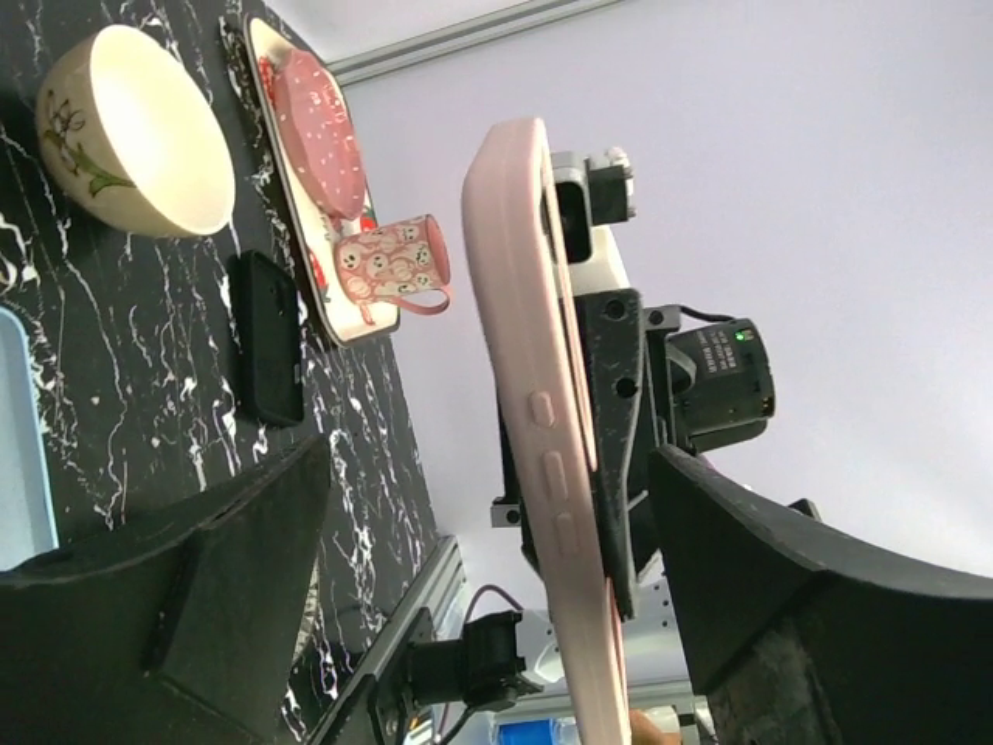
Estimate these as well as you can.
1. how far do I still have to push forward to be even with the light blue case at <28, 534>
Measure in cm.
4.4 cm.
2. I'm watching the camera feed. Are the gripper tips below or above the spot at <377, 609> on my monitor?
Above.
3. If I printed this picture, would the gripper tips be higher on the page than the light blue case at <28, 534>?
Yes.
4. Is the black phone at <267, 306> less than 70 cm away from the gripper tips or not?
Yes.
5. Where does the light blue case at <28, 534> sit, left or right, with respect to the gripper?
Left.
